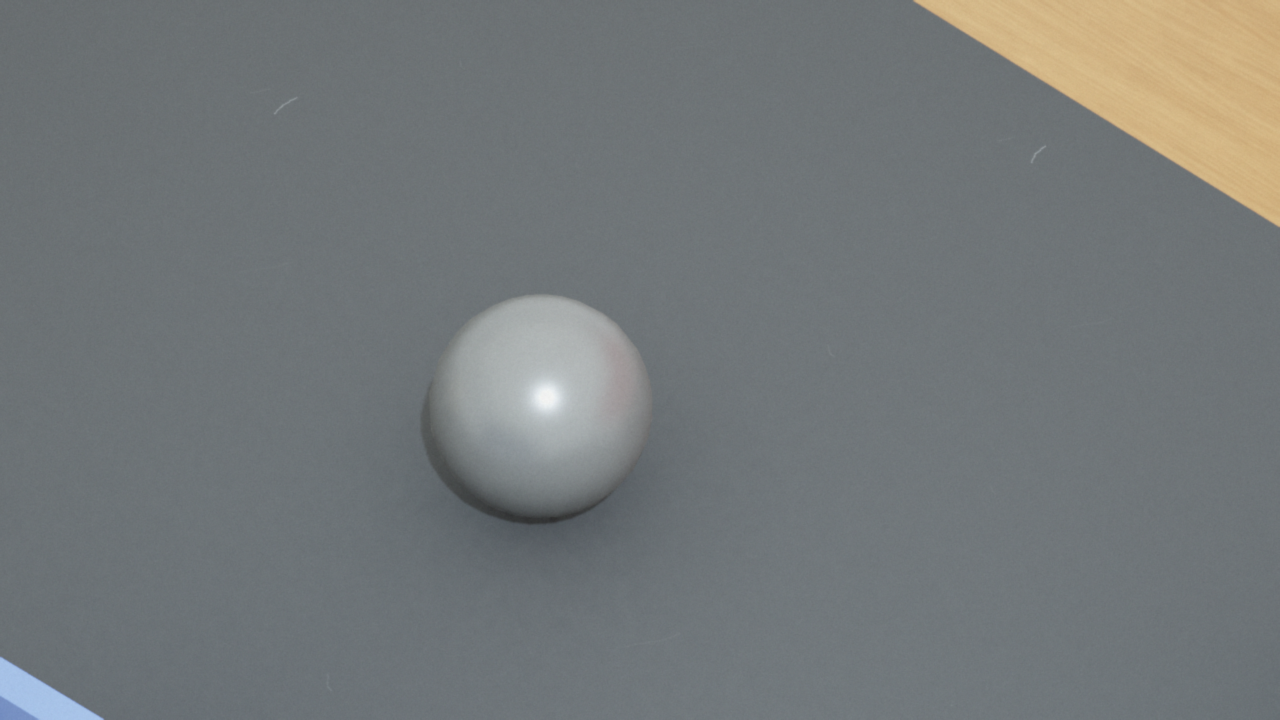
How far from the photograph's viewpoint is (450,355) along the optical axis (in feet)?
1.44

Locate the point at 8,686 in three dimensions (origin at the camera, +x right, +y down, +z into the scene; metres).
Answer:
(-0.116, 0.060, 0.327)

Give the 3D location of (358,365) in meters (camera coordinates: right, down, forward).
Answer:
(-0.079, 0.002, 0.498)

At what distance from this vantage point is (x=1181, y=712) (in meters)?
0.43

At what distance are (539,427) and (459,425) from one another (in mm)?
21

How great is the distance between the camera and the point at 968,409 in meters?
0.49

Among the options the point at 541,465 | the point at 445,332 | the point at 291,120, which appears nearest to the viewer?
the point at 541,465

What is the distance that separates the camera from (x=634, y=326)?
512 millimetres

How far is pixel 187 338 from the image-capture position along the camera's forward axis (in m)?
0.50

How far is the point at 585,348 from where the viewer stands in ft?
1.41

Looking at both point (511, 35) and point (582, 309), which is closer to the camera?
point (582, 309)

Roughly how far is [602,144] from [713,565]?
6.68 inches

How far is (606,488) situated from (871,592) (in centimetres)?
7.3

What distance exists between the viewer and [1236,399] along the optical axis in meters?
0.50

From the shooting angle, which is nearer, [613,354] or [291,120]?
[613,354]

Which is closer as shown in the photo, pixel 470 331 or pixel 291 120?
pixel 470 331

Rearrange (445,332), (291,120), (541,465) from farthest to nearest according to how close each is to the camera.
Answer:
(291,120) > (445,332) > (541,465)

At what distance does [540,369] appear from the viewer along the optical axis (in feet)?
1.39

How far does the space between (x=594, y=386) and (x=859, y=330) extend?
0.378ft

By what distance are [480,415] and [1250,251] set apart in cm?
25.8

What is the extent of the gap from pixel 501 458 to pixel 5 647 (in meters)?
0.13

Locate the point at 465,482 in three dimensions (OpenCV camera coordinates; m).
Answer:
(-0.043, 0.030, 0.441)

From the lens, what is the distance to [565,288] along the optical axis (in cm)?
52.2
